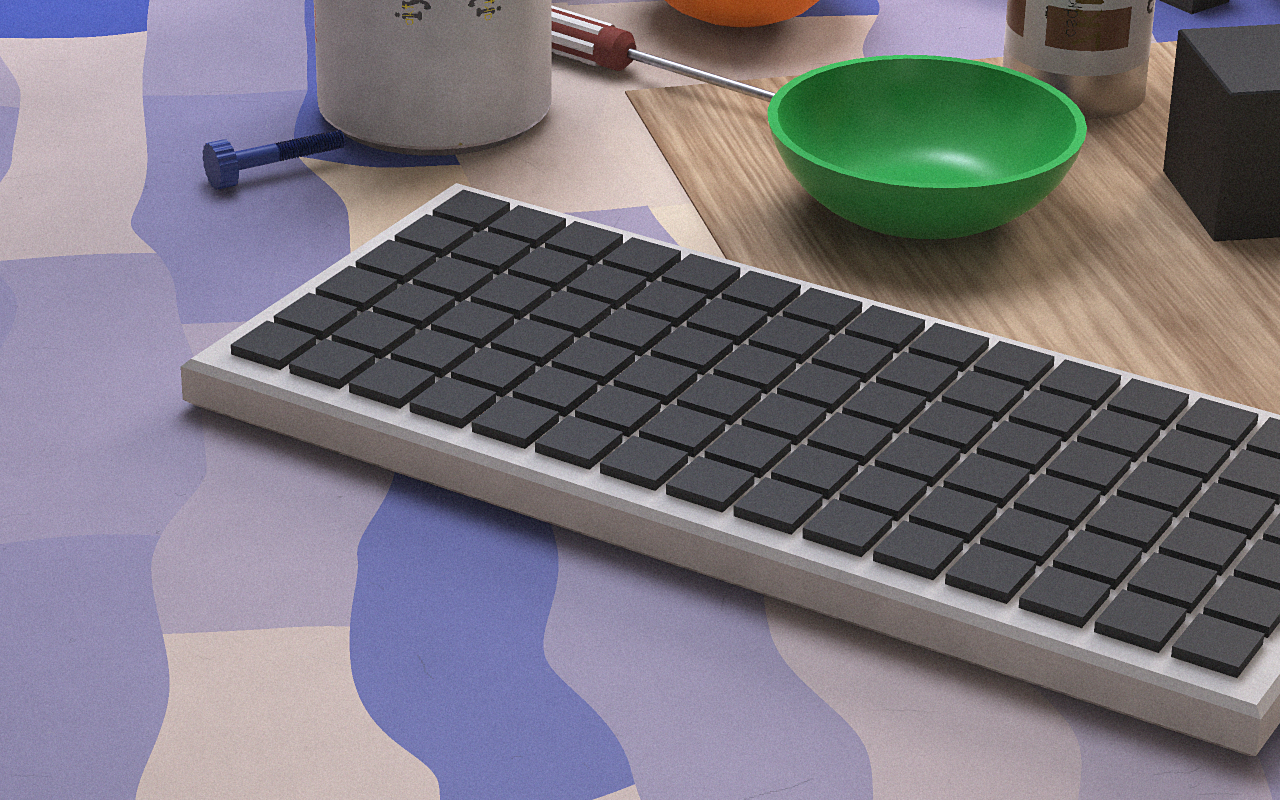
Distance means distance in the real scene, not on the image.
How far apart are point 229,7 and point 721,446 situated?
359 mm

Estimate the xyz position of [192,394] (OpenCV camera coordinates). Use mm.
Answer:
(-118, -1, 835)

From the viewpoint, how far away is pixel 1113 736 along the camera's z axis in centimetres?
71.7

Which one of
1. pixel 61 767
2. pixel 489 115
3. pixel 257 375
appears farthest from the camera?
pixel 489 115

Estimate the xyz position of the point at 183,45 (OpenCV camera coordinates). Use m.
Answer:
(-0.151, -0.118, 1.049)

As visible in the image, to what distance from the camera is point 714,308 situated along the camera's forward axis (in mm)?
856

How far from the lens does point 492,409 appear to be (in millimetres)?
806

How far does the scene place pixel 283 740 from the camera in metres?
0.711

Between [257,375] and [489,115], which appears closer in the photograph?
[257,375]

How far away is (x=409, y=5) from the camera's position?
37.38 inches

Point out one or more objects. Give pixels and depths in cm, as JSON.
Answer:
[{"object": "bowl", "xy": [925, 142], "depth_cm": 97.3}]

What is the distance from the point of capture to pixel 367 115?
97.3 centimetres

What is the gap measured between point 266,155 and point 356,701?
277 millimetres

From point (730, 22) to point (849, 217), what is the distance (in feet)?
0.505

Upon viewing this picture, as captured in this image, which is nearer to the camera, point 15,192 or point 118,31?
point 15,192

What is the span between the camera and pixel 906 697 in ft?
2.393

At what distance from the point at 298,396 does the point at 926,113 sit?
0.827ft

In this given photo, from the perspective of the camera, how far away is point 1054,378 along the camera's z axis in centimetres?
82.5
